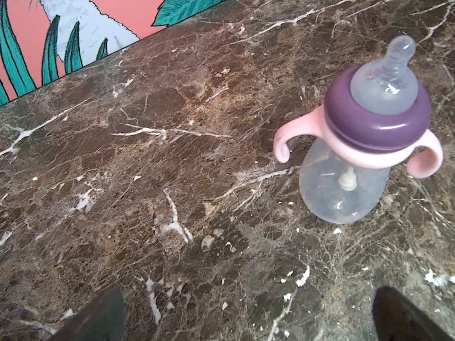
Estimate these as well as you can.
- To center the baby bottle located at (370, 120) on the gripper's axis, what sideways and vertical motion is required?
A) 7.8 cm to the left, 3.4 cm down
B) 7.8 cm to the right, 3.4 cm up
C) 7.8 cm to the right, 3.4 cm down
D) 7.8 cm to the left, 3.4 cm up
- B) 7.8 cm to the right, 3.4 cm up
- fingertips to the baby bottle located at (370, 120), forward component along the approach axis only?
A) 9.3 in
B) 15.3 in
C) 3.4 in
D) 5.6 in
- C) 3.4 in
